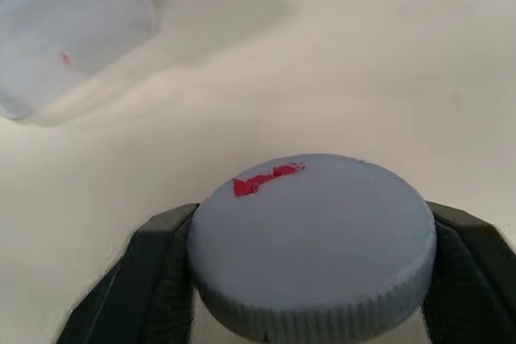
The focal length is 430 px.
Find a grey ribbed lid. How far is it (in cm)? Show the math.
Location: (313, 248)
Opposite edges: (190, 251), (434, 251)
Size in the image = 434 - 190 = 244 px
True size ≈ 4.5 cm
Depth = focal length · true size / size in the image = 430 · 4.5 / 244 = 7.9 cm
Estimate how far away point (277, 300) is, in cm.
6.7
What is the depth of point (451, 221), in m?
0.079
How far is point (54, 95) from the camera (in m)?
0.200
